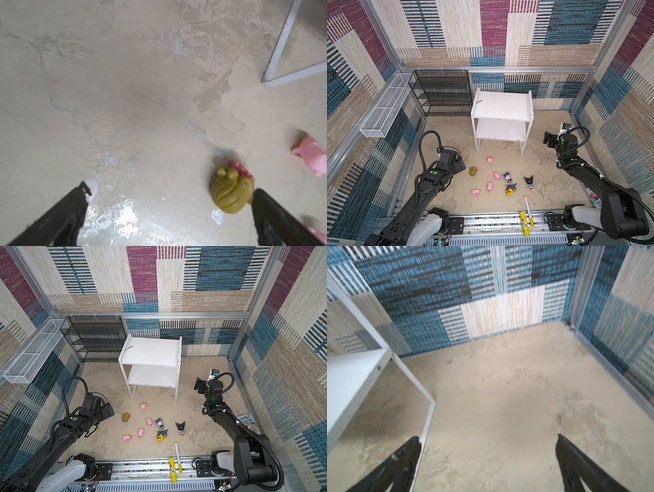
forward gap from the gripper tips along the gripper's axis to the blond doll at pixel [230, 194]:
6 centimeters
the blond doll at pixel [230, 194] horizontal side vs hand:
Right
